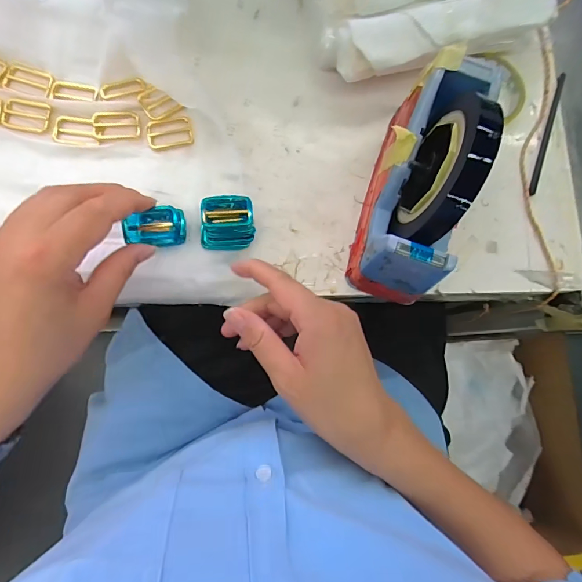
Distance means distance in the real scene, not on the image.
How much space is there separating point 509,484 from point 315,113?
0.871 meters

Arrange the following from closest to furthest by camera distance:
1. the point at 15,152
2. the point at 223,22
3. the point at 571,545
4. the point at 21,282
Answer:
the point at 21,282
the point at 15,152
the point at 223,22
the point at 571,545

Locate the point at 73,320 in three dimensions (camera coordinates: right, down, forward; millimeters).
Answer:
(-143, 20, 252)

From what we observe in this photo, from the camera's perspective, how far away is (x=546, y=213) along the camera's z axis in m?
0.398

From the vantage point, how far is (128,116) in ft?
1.250

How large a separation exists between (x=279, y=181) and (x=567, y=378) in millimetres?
724

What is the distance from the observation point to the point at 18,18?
0.369m

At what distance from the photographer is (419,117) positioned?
31.8 centimetres

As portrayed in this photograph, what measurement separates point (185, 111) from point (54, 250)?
0.221 meters

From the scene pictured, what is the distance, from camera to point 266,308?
0.310 metres

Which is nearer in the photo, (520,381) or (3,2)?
(3,2)

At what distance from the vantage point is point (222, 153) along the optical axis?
1.250 feet

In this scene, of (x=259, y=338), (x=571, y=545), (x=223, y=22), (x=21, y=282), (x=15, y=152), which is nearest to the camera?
(x=21, y=282)

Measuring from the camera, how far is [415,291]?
1.116 feet

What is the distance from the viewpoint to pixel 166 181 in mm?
373

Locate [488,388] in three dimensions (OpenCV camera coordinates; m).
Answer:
(0.436, 0.214, 0.846)

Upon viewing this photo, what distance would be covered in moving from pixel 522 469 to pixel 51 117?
3.460 ft

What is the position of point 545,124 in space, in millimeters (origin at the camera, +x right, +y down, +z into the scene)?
(277, -181, 418)

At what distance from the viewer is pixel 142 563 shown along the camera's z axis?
0.600 feet

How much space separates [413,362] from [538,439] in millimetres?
549

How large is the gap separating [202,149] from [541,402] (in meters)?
0.860

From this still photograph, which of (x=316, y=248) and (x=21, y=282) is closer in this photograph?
(x=21, y=282)

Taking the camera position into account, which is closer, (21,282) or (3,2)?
(21,282)
